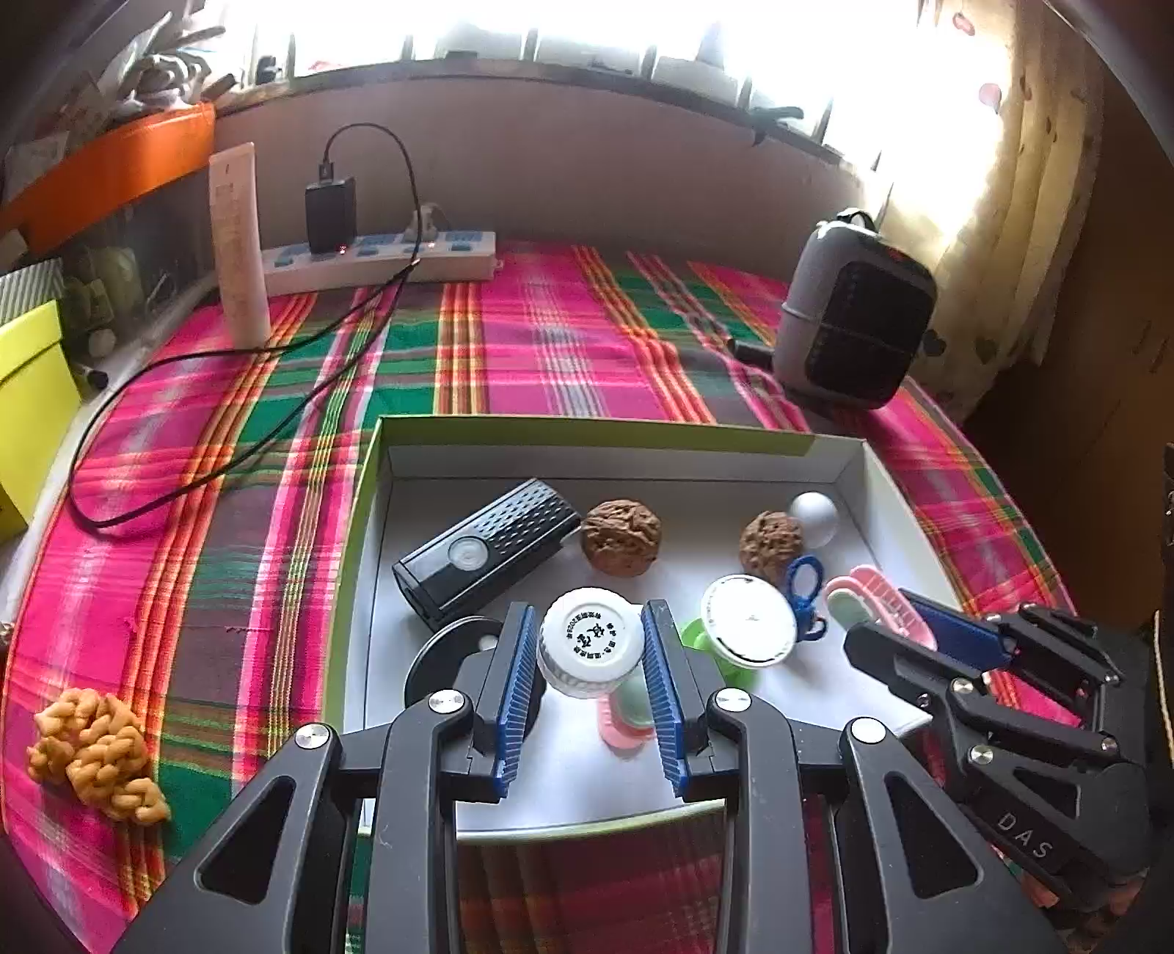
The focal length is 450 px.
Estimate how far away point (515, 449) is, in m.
0.186
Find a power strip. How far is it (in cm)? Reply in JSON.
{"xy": [458, 256], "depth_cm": 32.3}
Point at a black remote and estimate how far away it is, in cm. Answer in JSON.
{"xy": [478, 558], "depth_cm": 14.3}
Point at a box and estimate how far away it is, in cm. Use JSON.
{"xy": [430, 472], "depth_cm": 18.7}
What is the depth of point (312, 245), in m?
0.298
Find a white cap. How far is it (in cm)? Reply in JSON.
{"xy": [593, 634], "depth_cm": 11.0}
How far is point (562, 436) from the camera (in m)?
0.185
